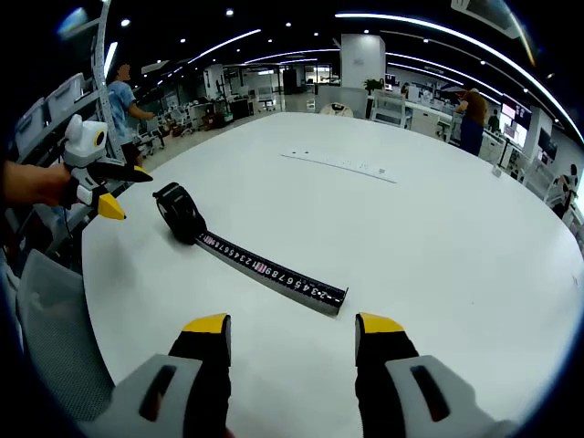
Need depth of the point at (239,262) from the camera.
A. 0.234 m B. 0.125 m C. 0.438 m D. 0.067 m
A. 0.234 m

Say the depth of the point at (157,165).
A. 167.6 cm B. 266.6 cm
B. 266.6 cm

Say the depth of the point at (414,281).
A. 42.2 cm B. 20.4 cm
B. 20.4 cm

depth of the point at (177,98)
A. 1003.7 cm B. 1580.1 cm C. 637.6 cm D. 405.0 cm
D. 405.0 cm

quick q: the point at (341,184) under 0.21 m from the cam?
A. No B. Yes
A. No

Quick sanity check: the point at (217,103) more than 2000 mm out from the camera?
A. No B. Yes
B. Yes

